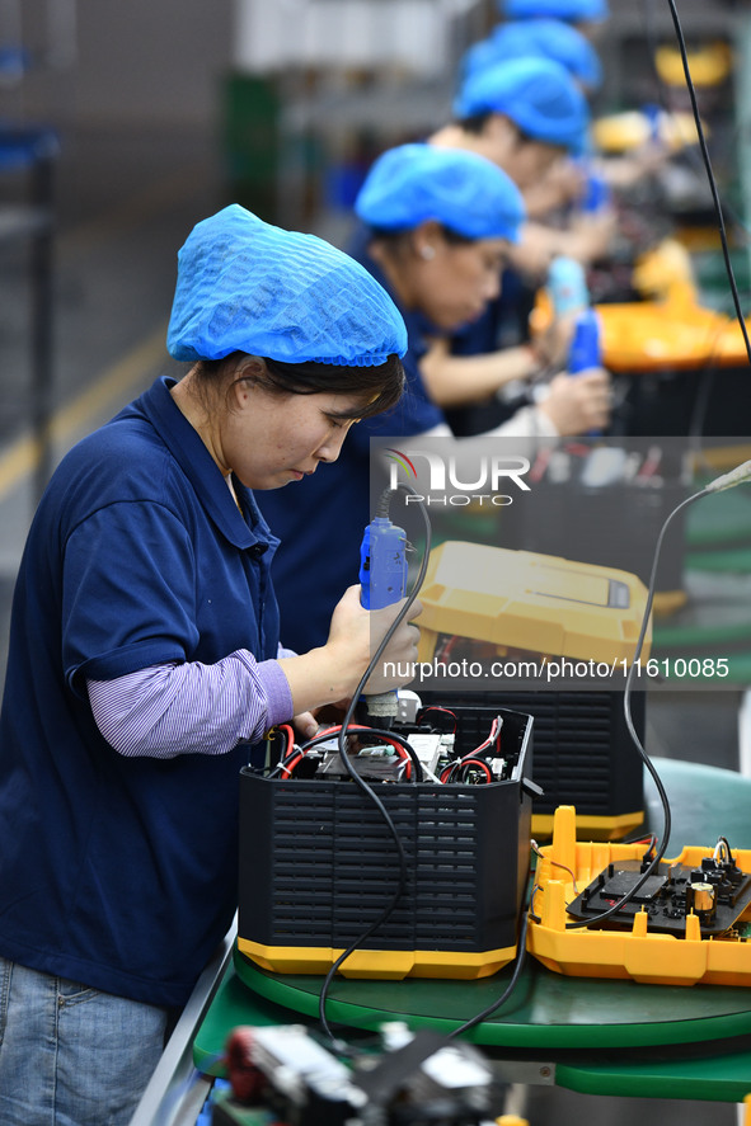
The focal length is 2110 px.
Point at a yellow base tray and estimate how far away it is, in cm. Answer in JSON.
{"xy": [378, 961], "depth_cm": 203.5}
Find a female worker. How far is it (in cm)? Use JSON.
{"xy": [436, 297], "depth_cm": 329.9}
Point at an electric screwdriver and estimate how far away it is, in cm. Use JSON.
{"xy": [383, 585], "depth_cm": 214.1}
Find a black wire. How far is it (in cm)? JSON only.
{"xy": [364, 786], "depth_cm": 198.4}
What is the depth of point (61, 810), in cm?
214.0
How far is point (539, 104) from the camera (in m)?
4.44
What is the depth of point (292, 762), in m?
2.06
